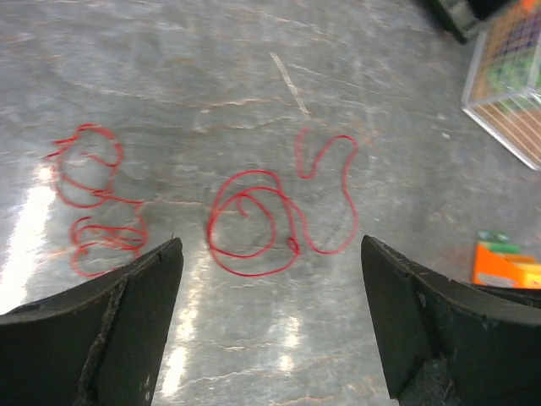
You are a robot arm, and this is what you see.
Input: As seen in the photo, which lies farther from the camera: the spot at (385,133) or the spot at (212,284)?
Output: The spot at (385,133).
Input: So how far away from us is the spot at (312,86) in this picture?
Output: 323 millimetres.
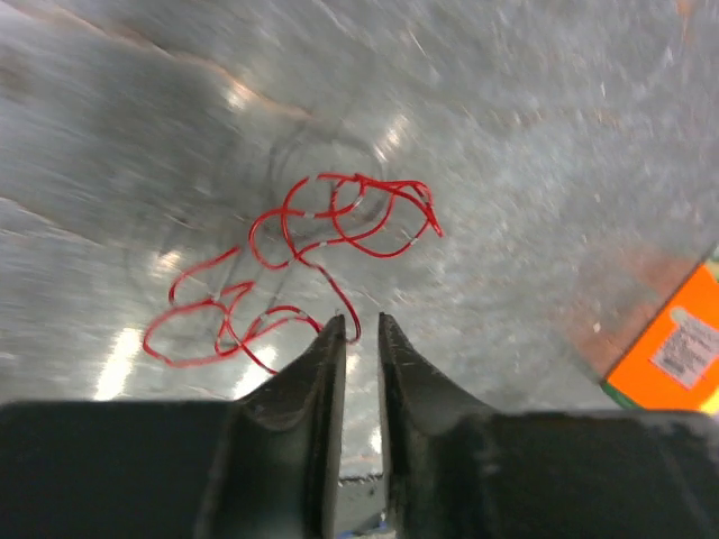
Input: As seen in the photo, which lies farther from the camera: the spot at (285,352) or the spot at (282,125)?
Output: The spot at (285,352).
Input: So how far away from us is the spot at (475,206) in this picture?
Output: 190 millimetres.
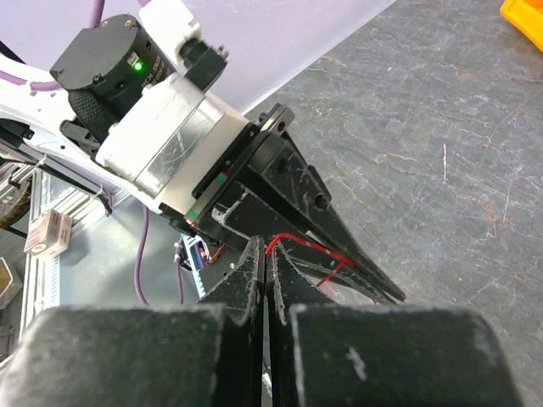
Input: As seen in the photo, which lies farther from the camera: the spot at (129,31) or the spot at (522,140)?
Output: The spot at (522,140).
Input: So how far away from us is the spot at (40,189) in this picture?
Output: 1019 millimetres.
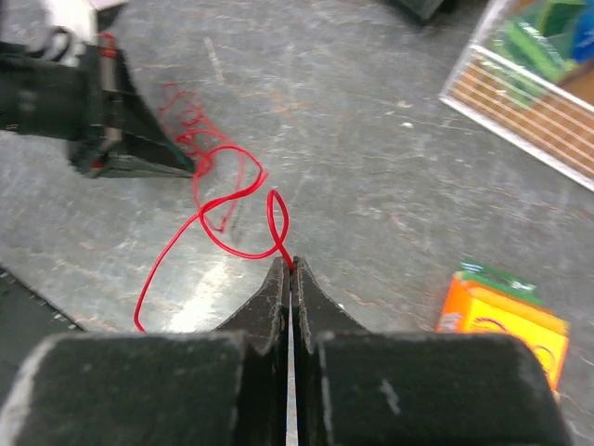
Input: As seen in the photo, which lies farther from the camera: the spot at (544,145) or the spot at (111,124)?
Output: The spot at (544,145).
Input: So how far away from us is the spot at (281,134) in this picture?
Output: 388 millimetres.
